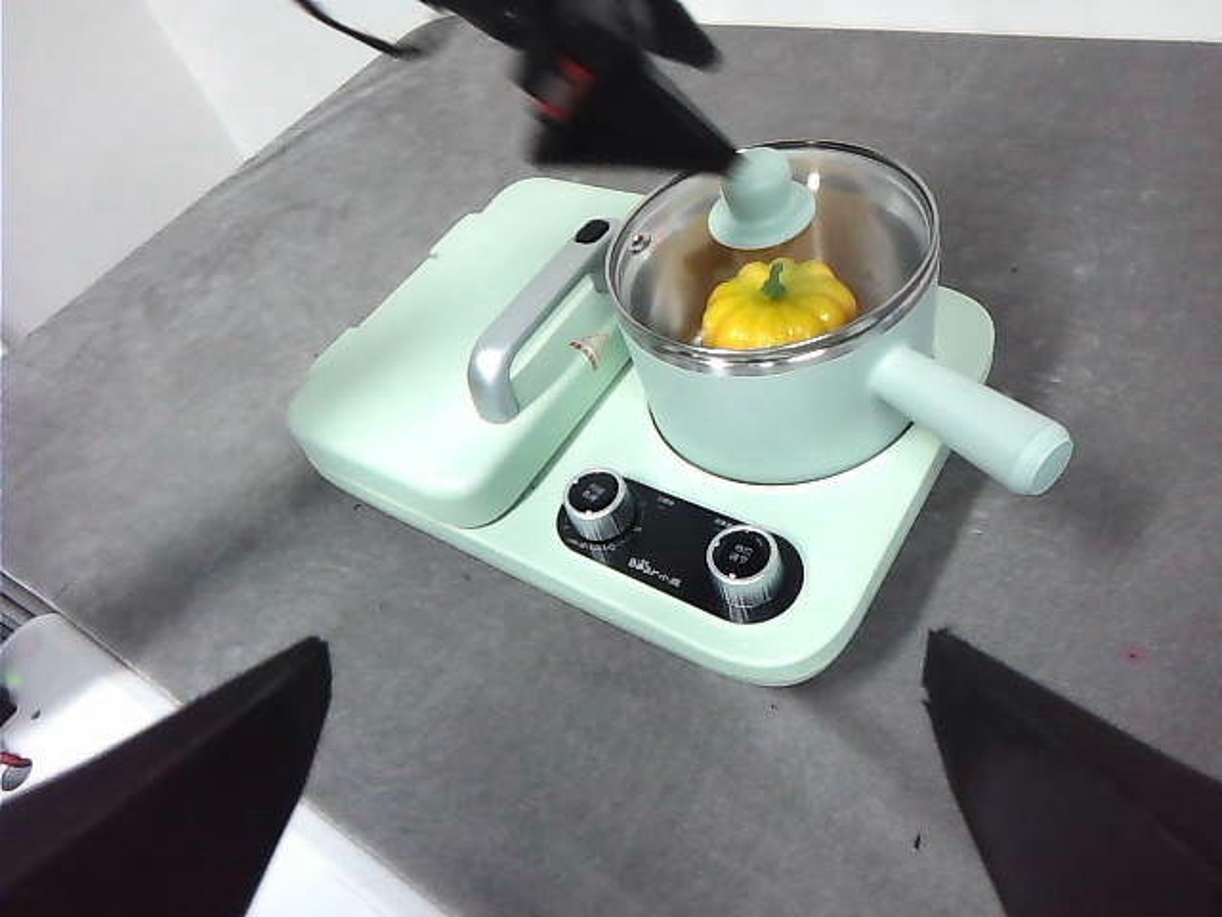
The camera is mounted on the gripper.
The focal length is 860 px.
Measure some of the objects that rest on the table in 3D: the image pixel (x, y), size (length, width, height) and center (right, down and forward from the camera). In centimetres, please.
- mint green electric cooker: [541, 400]; [39.5, 24.8, 17.0]; [2.4, -4.8, 45.7] cm

